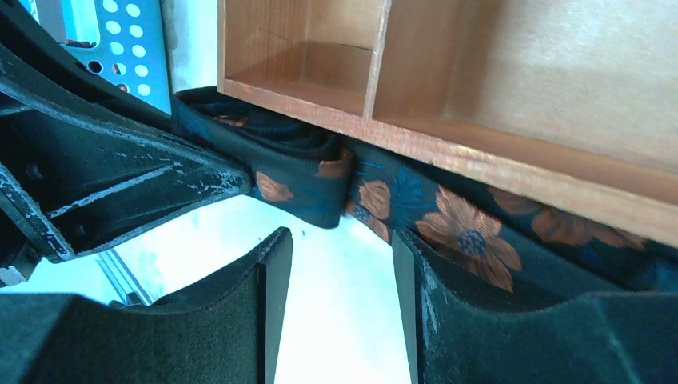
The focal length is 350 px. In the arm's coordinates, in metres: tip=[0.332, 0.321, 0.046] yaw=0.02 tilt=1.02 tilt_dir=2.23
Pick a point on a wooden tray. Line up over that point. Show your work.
Wooden tray: at (516, 91)
Where the gripper would land: (364, 227)
Offset right in the picture ≈ 0.061 m
Offset up in the picture ≈ 0.055 m
Picture right, in the arm's axes = (cos(yaw), sin(yaw)) = (cos(0.02), sin(0.02)) = (1.000, 0.020)
Picture up, in the arm's axes = (-sin(yaw), cos(yaw)) = (-0.020, 1.000)
Move = offset right * picture right + offset up * picture up = 0.061 * (1.000, 0.020) + 0.055 * (-0.020, 1.000) = (0.060, 0.056) m
Goal = tip + move = (0.332, 0.321) + (0.060, 0.056) = (0.392, 0.377) m
Length of the move = sqrt(0.060^2 + 0.056^2) = 0.082 m
Already lined up (within 0.02 m)? 0.082 >= 0.02, so no
